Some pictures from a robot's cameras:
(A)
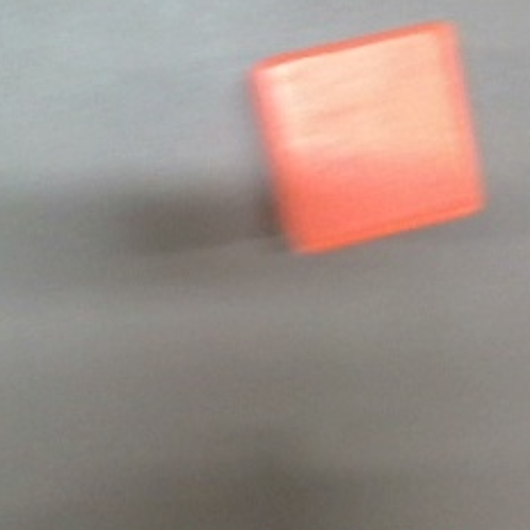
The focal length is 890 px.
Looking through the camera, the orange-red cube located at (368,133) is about 23 centimeters away.
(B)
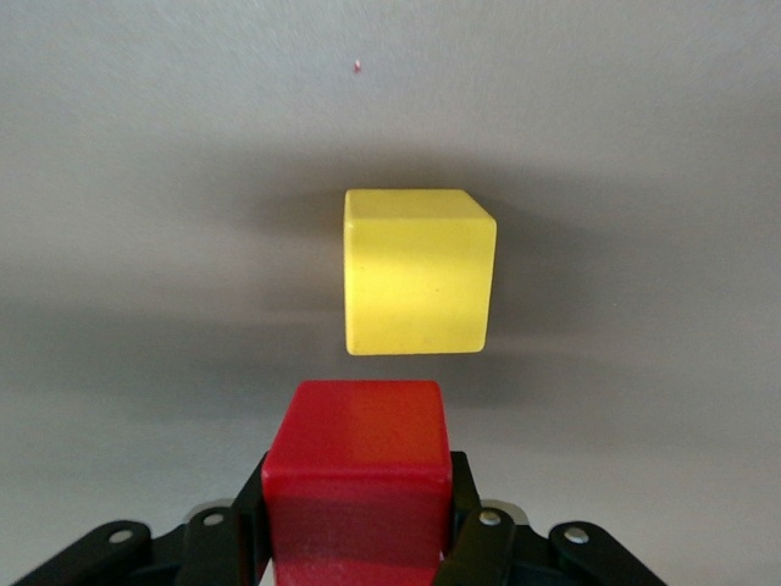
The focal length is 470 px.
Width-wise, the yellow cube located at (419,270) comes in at 5 centimeters.
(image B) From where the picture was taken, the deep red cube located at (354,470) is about 12 centimeters away.
